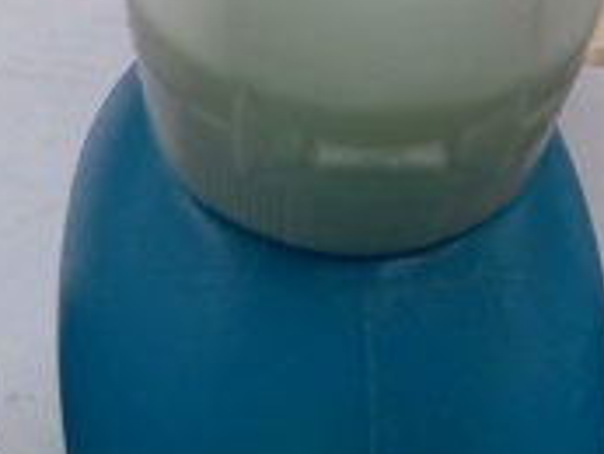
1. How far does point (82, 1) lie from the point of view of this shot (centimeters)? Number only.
35.3
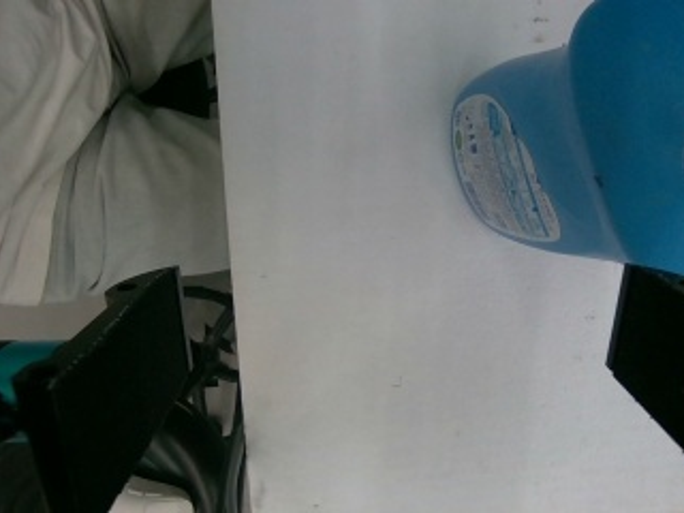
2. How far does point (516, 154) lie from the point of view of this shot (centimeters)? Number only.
18.1
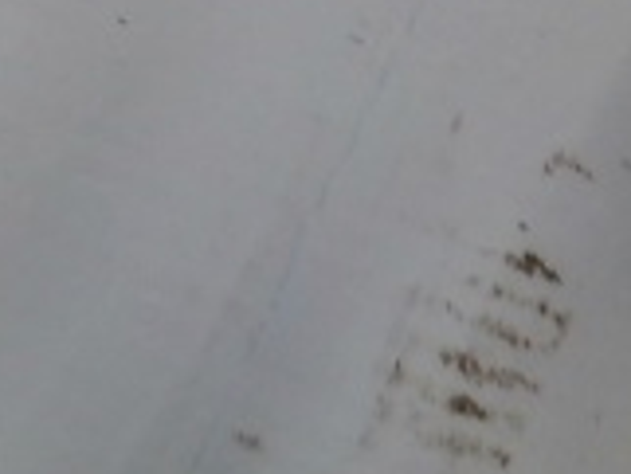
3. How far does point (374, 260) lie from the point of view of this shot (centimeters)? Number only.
24.9
